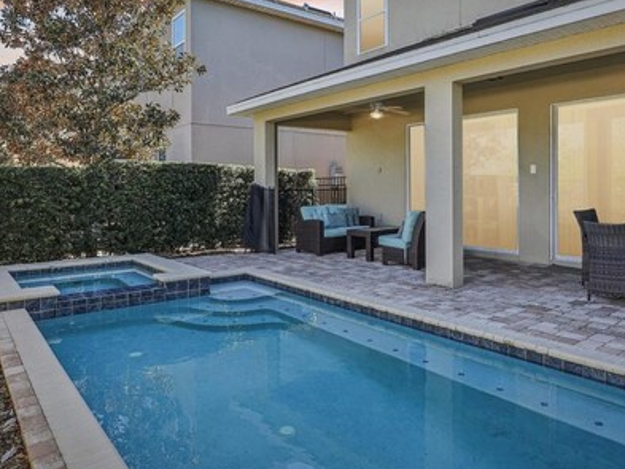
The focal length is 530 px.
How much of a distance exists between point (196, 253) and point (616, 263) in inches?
359

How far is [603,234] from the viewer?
6408 millimetres

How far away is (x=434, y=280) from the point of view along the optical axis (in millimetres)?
8155

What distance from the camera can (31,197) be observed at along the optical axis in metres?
10.7

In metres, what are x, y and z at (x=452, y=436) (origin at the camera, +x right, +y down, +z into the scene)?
(1.12, 1.59, 4.28)

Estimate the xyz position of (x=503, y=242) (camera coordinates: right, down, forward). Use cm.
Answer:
(382, 14, 1042)

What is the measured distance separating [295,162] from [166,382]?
42.5ft

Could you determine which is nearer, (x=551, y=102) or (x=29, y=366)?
(x=29, y=366)

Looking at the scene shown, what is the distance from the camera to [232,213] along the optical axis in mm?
13054

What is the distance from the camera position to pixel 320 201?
15.6 metres

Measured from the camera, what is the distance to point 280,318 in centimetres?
768

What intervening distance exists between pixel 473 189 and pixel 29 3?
10.7 meters

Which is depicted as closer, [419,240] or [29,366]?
[29,366]

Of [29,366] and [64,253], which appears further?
[64,253]

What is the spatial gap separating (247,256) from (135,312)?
163 inches

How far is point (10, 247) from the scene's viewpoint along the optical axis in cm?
1058

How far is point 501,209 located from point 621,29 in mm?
5089

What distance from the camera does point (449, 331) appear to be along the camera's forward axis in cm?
601

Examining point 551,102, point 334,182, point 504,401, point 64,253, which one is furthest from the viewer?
point 334,182

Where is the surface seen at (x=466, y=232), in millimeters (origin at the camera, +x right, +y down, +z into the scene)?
(3315, -52, 11185)

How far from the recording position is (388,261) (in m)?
10.4

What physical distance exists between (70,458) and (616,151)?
8867 millimetres

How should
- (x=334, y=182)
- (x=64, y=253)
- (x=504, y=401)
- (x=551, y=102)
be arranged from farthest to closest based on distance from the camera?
(x=334, y=182), (x=64, y=253), (x=551, y=102), (x=504, y=401)
